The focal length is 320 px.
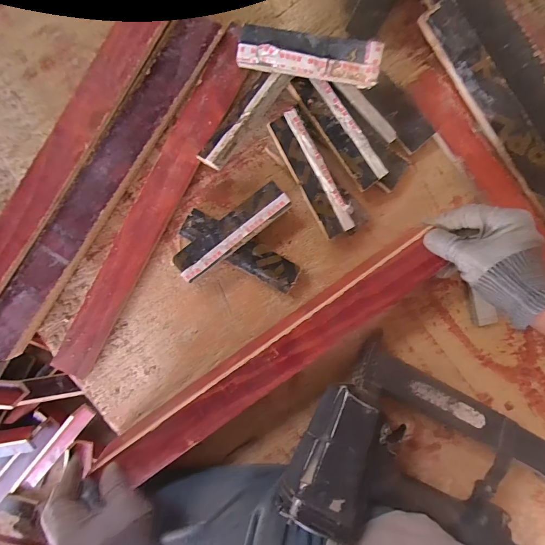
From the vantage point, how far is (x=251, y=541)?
0.356m

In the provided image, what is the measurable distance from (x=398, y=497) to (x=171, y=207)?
44.9 cm

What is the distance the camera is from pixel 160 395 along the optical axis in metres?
0.446

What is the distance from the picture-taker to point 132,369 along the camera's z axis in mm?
440

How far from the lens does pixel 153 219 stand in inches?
16.41

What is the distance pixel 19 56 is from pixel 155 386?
46.7 centimetres

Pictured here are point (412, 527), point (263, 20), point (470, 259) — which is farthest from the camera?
point (263, 20)

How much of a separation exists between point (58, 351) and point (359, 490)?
41.6cm

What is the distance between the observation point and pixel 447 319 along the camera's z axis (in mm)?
438

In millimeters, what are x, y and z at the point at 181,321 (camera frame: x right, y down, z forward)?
(-126, 68, 437)

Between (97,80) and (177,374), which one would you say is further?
(177,374)

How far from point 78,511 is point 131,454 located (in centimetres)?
7.1

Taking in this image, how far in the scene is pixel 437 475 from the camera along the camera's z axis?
44.8 centimetres

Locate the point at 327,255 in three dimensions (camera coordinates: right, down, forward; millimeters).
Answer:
(75, -22, 430)

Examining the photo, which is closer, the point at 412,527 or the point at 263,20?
the point at 412,527

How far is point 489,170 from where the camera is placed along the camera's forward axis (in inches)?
16.13

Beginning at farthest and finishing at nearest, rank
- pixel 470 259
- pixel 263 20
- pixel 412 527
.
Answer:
pixel 263 20 > pixel 412 527 > pixel 470 259

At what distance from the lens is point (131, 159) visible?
1.299 feet

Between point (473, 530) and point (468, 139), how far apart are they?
1.529 ft

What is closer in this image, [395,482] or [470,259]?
[470,259]

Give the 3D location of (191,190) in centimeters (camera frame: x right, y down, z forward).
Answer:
(-10.9, -10.9, 42.4)

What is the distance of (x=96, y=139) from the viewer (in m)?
0.385

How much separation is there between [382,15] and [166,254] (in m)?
0.404
